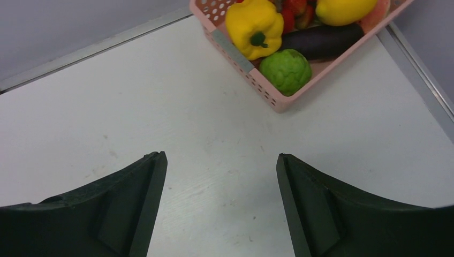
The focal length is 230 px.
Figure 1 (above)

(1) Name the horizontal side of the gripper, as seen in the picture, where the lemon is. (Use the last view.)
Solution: right
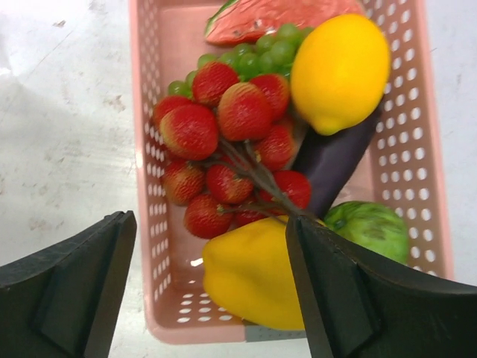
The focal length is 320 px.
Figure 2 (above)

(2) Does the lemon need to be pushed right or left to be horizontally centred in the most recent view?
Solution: left
